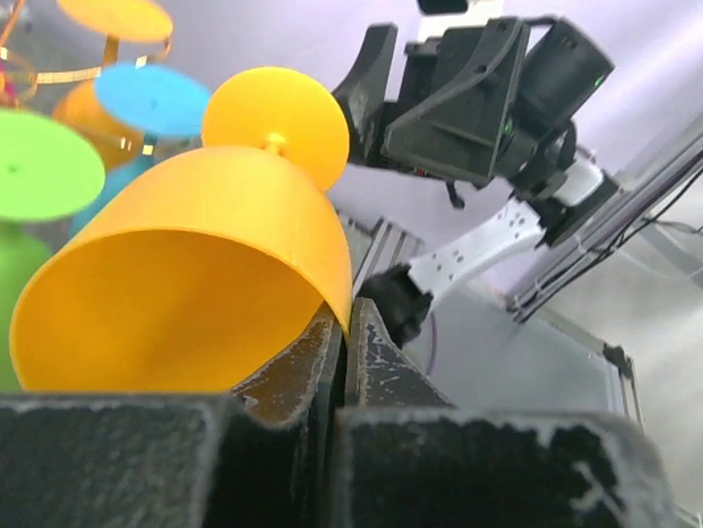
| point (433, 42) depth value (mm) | 352 |
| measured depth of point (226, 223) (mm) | 114 |
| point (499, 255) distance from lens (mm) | 649 |
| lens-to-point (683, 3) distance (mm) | 647 |
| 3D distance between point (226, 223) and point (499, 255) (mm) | 576 |
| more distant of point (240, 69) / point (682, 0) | point (240, 69) |
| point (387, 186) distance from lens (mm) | 900 |
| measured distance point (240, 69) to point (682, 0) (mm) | 648 |
